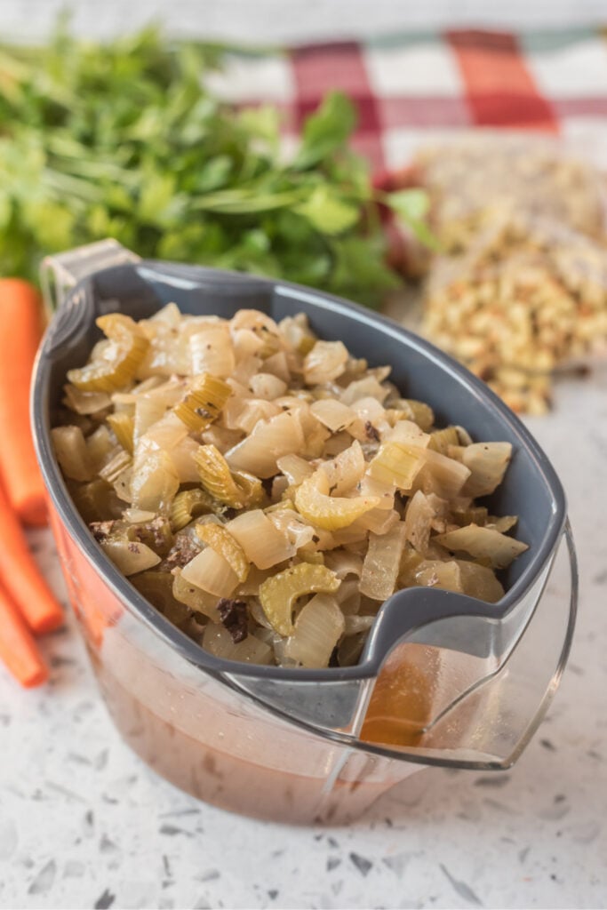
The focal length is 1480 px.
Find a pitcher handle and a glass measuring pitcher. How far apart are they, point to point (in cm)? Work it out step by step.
Pitcher handle: pixel (78, 267), depth ≈ 45.4 cm
Glass measuring pitcher: pixel (411, 646), depth ≈ 34.7 cm
Gap in the image plane ≈ 13.9 cm
Depth gap = 45.4 - 34.7 = 10.7 cm
Straight-line distance = √(gap in the image plane² + depth gap²) = √(13.9² + 10.7²) = 17.5 cm
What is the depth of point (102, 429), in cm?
41.1
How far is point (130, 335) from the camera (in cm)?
41.7
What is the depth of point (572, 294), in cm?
58.5
